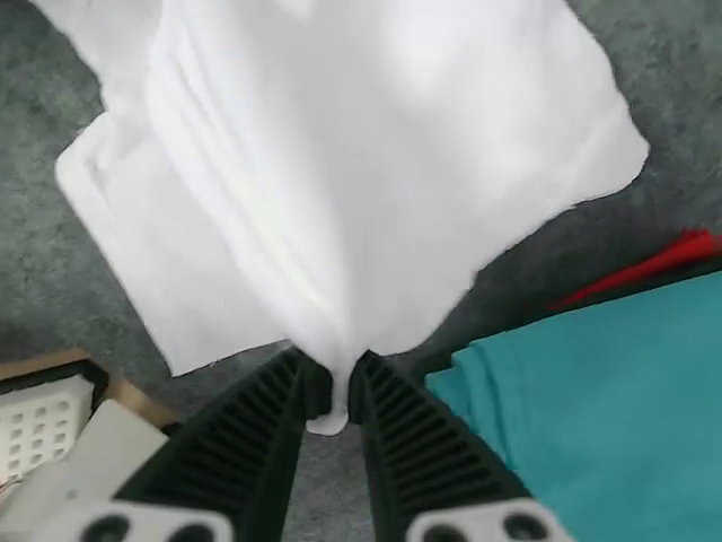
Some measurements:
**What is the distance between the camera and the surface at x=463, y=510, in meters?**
Roughly 0.078 m.

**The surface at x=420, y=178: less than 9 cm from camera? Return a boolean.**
False

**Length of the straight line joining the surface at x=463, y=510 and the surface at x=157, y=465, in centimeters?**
I get 5.0 cm.

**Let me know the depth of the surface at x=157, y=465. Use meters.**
The depth is 0.085 m.

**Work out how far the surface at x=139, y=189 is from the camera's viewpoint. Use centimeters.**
It's about 20.4 cm away.

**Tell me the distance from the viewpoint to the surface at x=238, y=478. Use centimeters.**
It's roughly 8.6 cm from the lens.

